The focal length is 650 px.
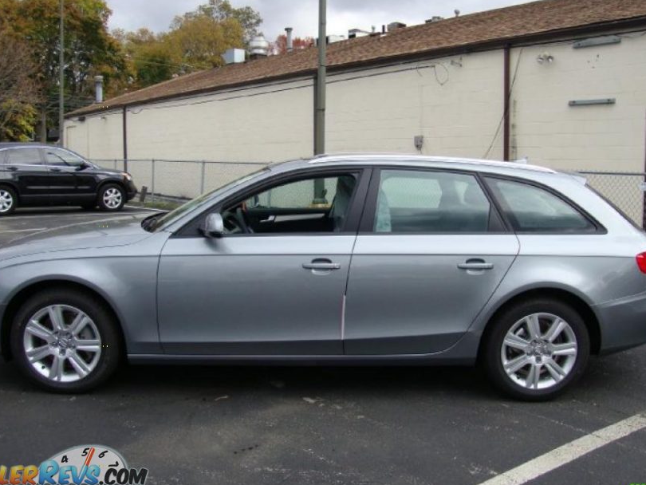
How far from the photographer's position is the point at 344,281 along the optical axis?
4.01 m

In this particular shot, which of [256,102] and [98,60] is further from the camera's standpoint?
[98,60]

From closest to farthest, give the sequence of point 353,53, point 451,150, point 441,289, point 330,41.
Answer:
point 441,289 < point 451,150 < point 353,53 < point 330,41

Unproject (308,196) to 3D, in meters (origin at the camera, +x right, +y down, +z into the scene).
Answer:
(-0.12, -0.37, 5.16)

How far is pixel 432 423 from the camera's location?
12.7 ft

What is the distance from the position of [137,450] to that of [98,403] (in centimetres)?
74

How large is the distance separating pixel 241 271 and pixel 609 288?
2335 mm

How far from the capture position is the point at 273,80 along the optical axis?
715 inches

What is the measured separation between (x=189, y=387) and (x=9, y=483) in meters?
1.41

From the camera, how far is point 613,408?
163 inches

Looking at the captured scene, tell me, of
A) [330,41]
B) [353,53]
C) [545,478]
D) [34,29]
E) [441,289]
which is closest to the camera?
[545,478]

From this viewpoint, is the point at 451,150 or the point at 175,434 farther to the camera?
the point at 451,150

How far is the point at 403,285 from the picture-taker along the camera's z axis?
4.02 m

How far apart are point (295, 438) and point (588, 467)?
1.55 metres

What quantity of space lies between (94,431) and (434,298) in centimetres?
215

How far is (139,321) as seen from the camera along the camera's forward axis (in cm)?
405

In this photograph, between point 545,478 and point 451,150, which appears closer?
point 545,478

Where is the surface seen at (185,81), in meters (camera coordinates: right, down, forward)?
(-5.70, -6.66, 26.76)

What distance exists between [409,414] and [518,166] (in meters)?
1.83

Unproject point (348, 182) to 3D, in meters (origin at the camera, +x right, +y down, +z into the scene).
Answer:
(0.17, -0.40, 4.29)

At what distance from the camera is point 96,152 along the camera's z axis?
28811mm

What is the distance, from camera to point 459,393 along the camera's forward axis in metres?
4.36

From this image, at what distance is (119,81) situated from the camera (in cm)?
5716
